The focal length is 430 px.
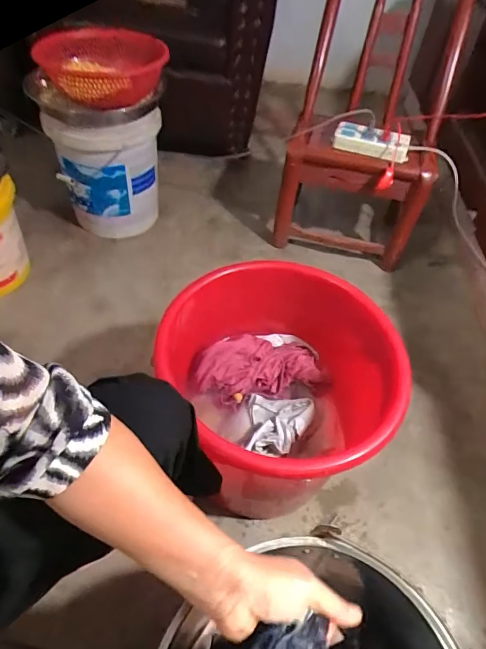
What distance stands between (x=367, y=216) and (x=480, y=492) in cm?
89.7

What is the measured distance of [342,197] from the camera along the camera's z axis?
1392 millimetres

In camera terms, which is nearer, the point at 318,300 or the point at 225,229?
the point at 318,300

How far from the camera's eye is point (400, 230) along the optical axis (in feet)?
3.807

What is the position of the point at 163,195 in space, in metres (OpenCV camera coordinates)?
(-0.264, -0.424, 1.408)

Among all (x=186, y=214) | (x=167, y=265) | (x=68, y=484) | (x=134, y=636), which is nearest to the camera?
(x=68, y=484)

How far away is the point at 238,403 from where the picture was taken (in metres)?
0.719

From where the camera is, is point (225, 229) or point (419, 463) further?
point (225, 229)

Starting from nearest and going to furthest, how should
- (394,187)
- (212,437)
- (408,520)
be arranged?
(212,437) < (408,520) < (394,187)

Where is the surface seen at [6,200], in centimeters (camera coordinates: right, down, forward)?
(-50.4, -26.4, 90.5)

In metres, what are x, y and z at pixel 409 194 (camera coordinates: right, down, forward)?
(0.446, -0.350, 1.156)

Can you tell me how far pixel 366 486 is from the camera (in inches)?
32.86

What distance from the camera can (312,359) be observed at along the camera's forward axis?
2.507 feet

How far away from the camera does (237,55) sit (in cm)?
132.2

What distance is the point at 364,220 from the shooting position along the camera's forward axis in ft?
4.642

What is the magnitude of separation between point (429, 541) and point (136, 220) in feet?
3.420

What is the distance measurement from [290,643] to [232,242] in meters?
1.069

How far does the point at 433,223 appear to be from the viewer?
60.74 inches

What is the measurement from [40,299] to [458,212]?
120.3 centimetres

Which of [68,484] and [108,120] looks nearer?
[68,484]

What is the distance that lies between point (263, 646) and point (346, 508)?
51.5cm

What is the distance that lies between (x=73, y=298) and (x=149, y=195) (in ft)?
1.152

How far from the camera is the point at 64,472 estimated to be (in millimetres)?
337
